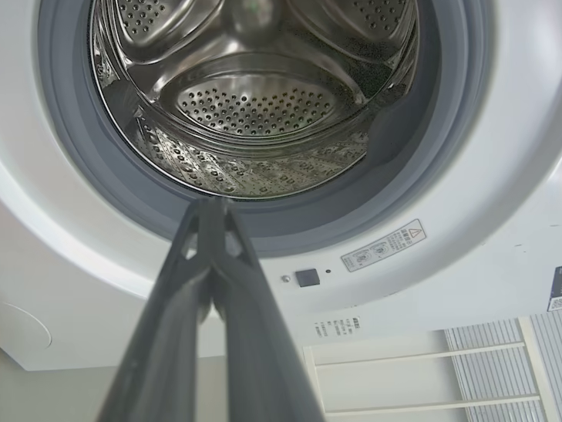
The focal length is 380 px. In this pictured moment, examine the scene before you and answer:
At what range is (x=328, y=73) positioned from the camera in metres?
0.68

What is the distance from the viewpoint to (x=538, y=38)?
10.98 inches

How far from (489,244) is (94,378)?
70.1 centimetres

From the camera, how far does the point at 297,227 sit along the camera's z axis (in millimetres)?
393

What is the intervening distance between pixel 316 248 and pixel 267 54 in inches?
16.15

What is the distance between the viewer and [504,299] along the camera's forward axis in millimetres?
417

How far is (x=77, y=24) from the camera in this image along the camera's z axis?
0.861 feet

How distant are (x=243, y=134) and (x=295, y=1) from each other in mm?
260

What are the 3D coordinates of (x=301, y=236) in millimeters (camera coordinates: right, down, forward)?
(18, 25, 387)

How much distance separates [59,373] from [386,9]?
0.81 m

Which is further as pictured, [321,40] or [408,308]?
[321,40]

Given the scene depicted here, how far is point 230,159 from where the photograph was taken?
2.428 ft

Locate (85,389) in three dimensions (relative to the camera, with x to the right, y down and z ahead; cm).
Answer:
(-36.6, 33.9, 68.3)

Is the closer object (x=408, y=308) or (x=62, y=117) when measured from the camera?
(x=62, y=117)

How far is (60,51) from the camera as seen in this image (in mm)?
272

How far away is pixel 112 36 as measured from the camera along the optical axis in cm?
60.3

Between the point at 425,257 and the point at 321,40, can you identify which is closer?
the point at 425,257
